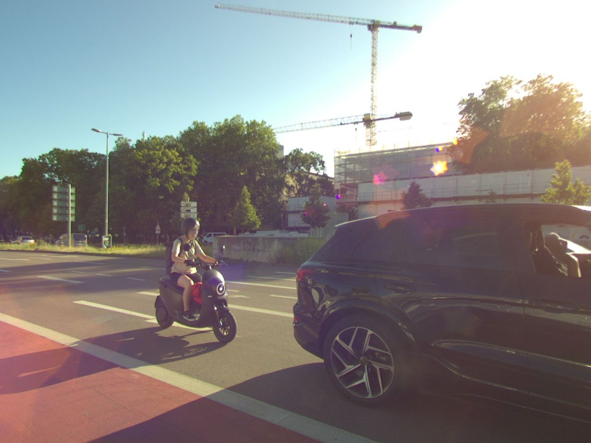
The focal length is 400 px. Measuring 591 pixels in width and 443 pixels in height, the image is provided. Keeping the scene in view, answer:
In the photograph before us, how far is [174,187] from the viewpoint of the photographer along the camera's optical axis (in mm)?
61657

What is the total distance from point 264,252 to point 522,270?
14236 mm

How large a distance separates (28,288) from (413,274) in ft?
36.0

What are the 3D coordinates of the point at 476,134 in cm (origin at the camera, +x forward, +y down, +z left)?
(5506, -1107, -2358)

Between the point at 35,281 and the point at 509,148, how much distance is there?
55965mm

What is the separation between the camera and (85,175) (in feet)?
237

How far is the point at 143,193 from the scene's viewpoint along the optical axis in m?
59.3

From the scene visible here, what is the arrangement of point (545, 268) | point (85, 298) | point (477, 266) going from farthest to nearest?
point (85, 298), point (477, 266), point (545, 268)

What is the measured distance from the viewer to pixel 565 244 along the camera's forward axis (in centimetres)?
357

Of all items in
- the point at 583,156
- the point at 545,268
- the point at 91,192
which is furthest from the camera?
the point at 91,192

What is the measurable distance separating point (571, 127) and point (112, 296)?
56.9 m

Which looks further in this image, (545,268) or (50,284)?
(50,284)

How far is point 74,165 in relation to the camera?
72543 mm

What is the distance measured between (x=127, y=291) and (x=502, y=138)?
5491cm

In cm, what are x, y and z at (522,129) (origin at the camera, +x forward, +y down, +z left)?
(5020, -1059, -2676)

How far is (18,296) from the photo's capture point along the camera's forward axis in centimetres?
905

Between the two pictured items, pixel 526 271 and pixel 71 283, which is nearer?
pixel 526 271

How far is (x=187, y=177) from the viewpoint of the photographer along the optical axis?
223ft

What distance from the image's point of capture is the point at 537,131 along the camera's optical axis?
5514 centimetres

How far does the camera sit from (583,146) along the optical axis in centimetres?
4858

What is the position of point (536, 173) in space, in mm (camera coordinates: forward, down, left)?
(44090, -4872, -24934)

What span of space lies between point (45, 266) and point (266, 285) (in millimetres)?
13437

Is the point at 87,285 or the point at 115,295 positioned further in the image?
the point at 87,285
